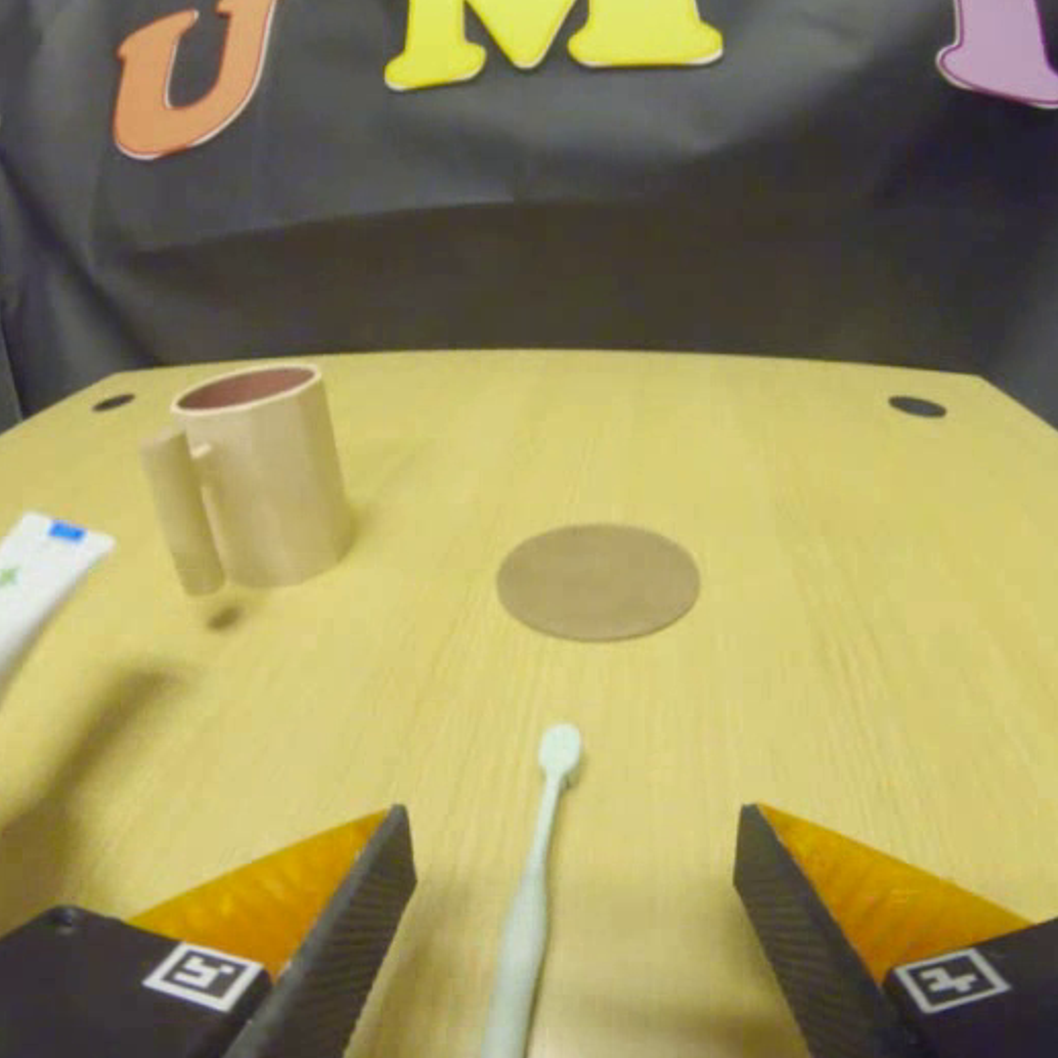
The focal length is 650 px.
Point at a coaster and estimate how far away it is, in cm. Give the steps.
Position in the image: (598, 580)
Edge pixels: (496, 583), (700, 583)
Size in pixels = 700 − 496 = 204 px
Physical size ≈ 9.9 cm
Distance = focal length × physical size ÷ size in pixels = 650 × 9.9 ÷ 204 = 31.5 cm
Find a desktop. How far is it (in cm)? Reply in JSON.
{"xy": [1009, 641], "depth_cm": 25.9}
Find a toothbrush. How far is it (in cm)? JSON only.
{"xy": [520, 958], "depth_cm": 14.4}
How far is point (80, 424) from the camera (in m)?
0.585
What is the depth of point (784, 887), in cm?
10.8
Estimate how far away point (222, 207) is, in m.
0.629
